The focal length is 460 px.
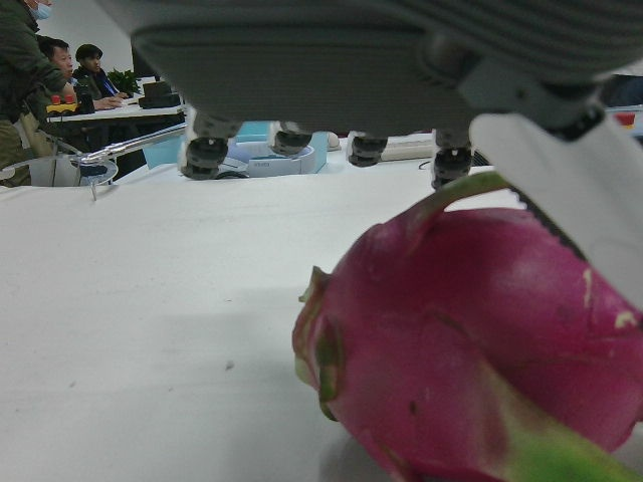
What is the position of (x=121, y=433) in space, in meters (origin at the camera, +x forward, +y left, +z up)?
(0.217, 0.094, -0.091)

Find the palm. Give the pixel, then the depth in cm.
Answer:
(402, 60), 8.0 cm

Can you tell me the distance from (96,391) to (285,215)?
266mm

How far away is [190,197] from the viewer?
56.0 cm

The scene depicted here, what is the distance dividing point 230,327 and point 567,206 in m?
0.241

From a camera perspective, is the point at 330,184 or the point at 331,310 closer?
the point at 331,310

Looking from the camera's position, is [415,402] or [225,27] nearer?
[225,27]

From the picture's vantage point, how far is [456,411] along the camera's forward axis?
5.19 inches

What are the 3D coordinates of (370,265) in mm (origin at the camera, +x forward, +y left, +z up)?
(157, -16, -9)

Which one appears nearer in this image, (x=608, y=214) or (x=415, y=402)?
(x=608, y=214)

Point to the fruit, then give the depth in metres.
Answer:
(482, 341), 0.132 metres

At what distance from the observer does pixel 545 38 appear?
64 mm

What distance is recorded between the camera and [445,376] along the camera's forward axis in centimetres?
13.5

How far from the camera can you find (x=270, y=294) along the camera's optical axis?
0.326 metres

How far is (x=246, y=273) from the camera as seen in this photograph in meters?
0.361

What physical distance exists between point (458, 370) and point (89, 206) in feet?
1.748

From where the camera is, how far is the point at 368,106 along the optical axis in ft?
0.304

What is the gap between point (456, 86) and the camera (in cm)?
8.2

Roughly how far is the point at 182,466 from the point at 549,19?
0.672 ft
